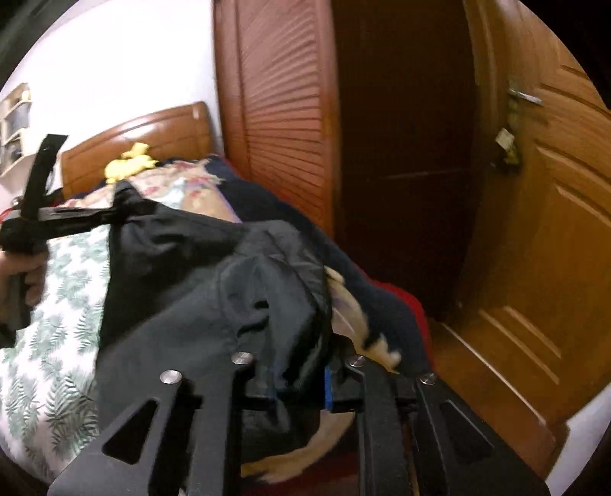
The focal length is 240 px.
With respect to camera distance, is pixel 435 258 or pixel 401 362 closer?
pixel 401 362

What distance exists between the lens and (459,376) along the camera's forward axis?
0.641m

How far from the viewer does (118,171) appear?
51.21 inches

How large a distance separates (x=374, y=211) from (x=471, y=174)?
1.334ft

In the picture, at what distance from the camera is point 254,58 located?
58.7 centimetres

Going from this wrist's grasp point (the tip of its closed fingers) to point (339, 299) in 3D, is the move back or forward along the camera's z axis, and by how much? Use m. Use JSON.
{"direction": "forward", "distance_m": 0.145}

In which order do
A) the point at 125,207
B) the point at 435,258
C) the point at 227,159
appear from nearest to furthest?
the point at 125,207 → the point at 435,258 → the point at 227,159

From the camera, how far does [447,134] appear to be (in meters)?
0.448

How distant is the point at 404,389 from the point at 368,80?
44.2 cm

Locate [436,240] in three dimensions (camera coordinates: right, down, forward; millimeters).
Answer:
(412, -39, 619)

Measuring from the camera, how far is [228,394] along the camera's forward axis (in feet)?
0.199

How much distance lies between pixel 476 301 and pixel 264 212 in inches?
30.83

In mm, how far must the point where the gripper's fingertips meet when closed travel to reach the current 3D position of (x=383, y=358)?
149

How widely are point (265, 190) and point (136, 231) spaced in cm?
41.6

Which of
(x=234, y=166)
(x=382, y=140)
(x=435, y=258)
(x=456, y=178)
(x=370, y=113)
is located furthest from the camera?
(x=234, y=166)

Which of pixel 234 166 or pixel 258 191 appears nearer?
pixel 258 191

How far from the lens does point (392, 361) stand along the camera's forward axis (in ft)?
0.731

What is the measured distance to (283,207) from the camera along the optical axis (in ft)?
1.679

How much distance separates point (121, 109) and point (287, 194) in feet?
6.279

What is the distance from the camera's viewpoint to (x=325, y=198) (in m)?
0.475

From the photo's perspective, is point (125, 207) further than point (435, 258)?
No

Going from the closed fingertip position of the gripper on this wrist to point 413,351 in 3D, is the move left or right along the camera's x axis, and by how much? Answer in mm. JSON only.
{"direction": "right", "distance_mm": 143}

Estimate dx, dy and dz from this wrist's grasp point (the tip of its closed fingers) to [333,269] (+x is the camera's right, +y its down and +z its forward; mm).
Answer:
(55, -12, 247)

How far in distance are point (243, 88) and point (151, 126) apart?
123.1 centimetres

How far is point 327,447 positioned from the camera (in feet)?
0.559

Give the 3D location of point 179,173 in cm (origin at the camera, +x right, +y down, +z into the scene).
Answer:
(-79.7, -53.9, 135.6)

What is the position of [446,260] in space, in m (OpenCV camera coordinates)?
(0.515, 0.024, 0.703)
